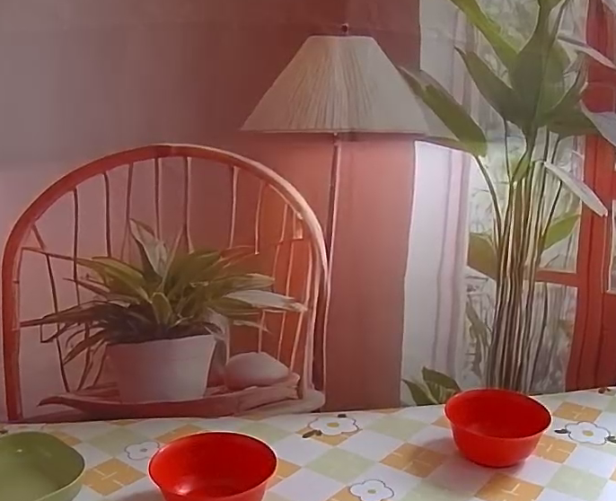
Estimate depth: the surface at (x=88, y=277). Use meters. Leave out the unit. 0.769
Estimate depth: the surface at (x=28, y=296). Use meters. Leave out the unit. 0.749
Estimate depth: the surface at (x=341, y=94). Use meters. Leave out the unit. 0.802
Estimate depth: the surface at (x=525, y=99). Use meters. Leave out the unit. 0.890
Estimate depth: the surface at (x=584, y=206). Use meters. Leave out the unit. 0.950
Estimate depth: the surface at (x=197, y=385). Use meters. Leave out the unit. 0.855
